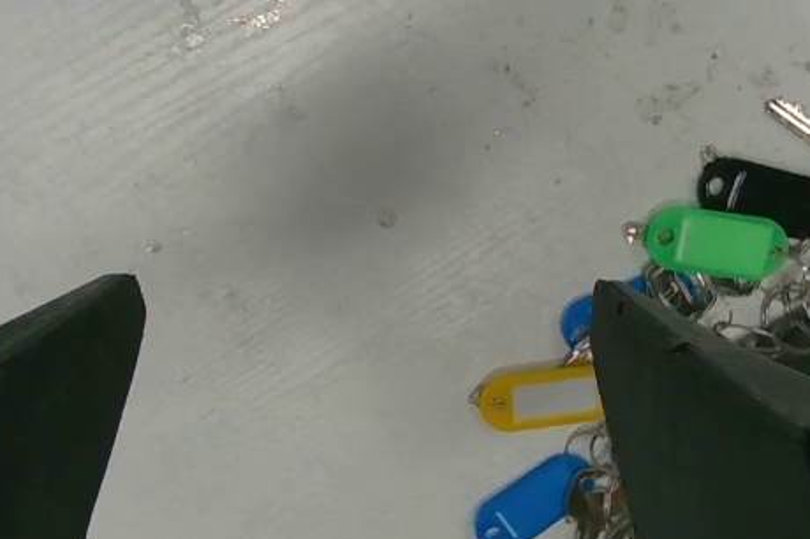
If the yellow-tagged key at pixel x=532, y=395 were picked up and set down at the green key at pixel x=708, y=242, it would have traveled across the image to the right.
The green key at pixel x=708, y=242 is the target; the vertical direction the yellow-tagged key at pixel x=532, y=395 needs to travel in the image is up.
